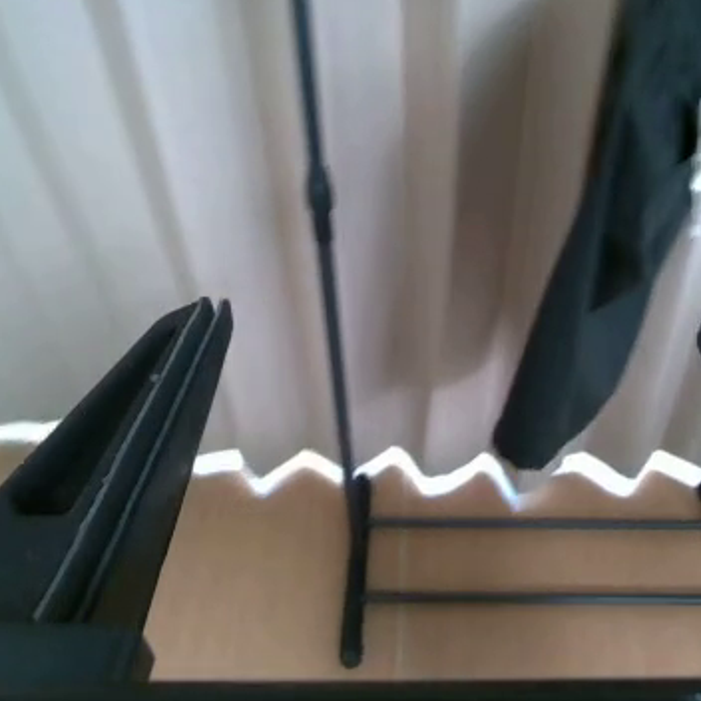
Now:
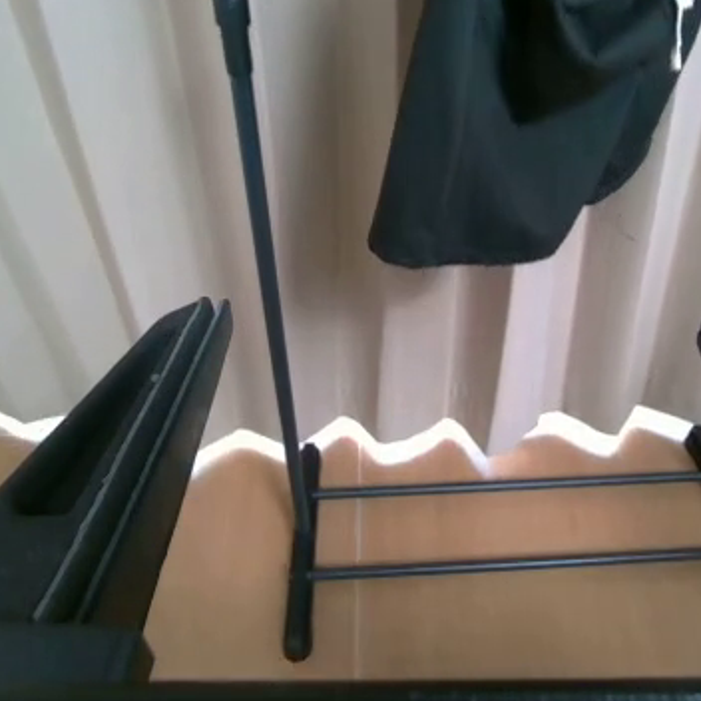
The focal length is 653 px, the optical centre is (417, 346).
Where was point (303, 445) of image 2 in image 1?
[358, 472]
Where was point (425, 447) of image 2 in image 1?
[463, 480]
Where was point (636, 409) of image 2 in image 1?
[655, 453]
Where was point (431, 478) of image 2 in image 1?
[467, 512]
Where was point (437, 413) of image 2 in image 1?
[476, 446]
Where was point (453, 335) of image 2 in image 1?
[492, 393]
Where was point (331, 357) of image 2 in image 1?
[385, 406]
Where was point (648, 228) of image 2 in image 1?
[672, 321]
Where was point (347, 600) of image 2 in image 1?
[392, 624]
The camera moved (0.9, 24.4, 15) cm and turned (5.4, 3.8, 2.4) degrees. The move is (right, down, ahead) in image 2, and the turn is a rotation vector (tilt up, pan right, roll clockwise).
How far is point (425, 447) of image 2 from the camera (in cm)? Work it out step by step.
In image 1: (463, 480)
Lens distortion: small
Without the rotation = (463, 480) rotated by (-5.4, -3.8, -2.4) degrees = (427, 544)
Parallax in y = 544 - 447 = 97 px
Pixels from centre = 544 - 346 = 198 px
Depth = (focal length * move down - pixels from centre * move ahead) / parallax = (653 * 24.4 - 198 * 15) / 97 = (15933.2 - 2970) / 97 = 12963.2 / 97 = 133.6 cm
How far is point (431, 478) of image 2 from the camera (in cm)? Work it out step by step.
In image 1: (467, 512)
Lens distortion: small
Without the rotation = (467, 512) rotated by (-5.4, -3.8, -2.4) degrees = (433, 577)
Parallax in y = 577 - 478 = 99 px
Pixels from centre = 577 - 346 = 231 px
Depth = (focal length * move down - pixels from centre * move ahead) / parallax = (653 * 24.4 - 231 * 15) / 99 = (15933.2 - 3465) / 99 = 12468.2 / 99 = 125.9 cm
